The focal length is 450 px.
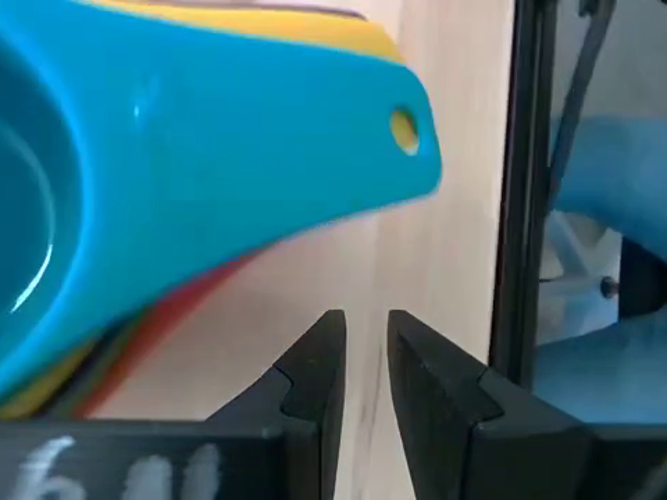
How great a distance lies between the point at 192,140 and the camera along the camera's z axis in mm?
68

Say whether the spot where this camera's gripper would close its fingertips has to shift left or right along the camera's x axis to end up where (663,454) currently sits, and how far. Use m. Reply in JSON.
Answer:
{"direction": "right", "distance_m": 0.017}

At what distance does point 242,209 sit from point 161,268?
0.016 metres

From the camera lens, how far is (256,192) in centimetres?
7.4

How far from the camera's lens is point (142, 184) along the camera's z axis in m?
0.064

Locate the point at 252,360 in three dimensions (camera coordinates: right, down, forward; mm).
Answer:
(-25, 33, 136)

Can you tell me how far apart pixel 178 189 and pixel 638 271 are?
2.978 ft

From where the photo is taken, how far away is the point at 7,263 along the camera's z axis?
0.254 ft

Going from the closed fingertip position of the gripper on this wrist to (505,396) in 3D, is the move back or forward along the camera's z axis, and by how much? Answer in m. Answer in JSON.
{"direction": "back", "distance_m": 0.044}

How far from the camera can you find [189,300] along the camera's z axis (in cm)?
13.0

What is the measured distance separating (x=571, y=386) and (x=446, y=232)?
1.981 ft

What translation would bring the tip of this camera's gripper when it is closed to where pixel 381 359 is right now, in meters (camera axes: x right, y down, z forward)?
(0.007, 0.017, 0.043)

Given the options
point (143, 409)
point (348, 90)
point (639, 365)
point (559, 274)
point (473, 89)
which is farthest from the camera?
point (559, 274)

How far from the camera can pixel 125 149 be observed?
6.2cm

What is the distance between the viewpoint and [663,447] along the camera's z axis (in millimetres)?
35

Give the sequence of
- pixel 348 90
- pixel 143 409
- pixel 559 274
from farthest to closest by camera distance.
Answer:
1. pixel 559 274
2. pixel 143 409
3. pixel 348 90

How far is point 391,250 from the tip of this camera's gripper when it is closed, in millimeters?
51

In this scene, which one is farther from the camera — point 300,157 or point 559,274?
point 559,274

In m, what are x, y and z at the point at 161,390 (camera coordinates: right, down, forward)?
(-0.048, 0.040, 0.126)

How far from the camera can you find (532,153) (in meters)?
0.181

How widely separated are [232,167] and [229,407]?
3.6 centimetres

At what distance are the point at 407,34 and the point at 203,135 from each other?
0.397 ft

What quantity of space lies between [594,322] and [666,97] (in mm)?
935

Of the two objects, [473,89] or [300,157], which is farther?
[473,89]

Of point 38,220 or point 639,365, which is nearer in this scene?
point 38,220

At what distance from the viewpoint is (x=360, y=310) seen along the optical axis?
0.492ft

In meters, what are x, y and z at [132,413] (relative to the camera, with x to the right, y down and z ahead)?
(-0.055, 0.045, 0.122)
